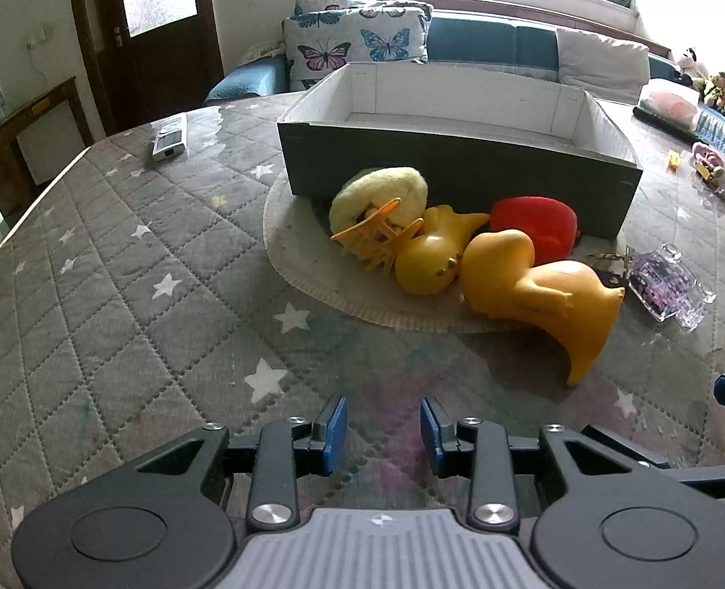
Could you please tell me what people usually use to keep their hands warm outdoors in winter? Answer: Gloves or mittens.
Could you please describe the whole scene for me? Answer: A gripper with blue-tipped jaws faces a grey quilted cover with white stars, where a group of yellow, orange and red objects sits on a round mat in front of an open box. Behind it are a blue sofa with cushions, one of them patterned with butterflies, and a dark wooden door. A few other small items are scattered around the edges of the cover.
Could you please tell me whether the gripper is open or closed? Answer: The gripper is open.
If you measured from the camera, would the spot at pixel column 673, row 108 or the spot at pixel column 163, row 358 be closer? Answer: spot at pixel column 163, row 358
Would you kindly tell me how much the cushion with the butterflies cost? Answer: I can't tell from a photo.
